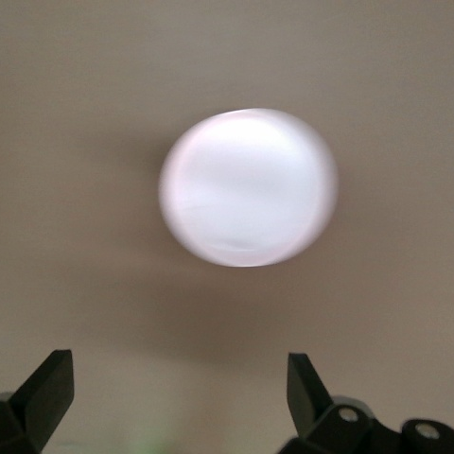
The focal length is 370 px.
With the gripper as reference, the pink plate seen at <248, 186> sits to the right.
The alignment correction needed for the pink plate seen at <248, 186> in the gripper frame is 0.06 metres to the right and 0.08 metres up.
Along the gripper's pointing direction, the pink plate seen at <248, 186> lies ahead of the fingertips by 0.28 metres.
